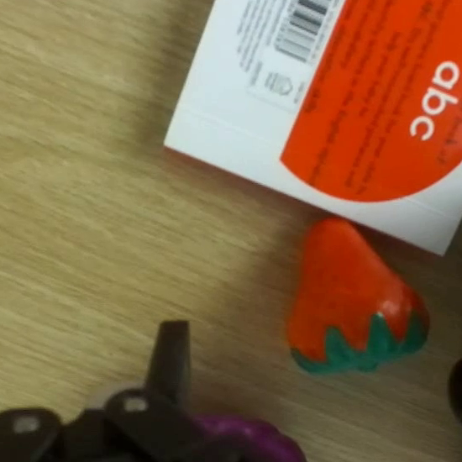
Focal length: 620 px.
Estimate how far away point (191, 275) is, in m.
0.213
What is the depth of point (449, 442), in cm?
23.4
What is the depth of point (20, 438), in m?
0.102
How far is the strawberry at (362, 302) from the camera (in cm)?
18.6
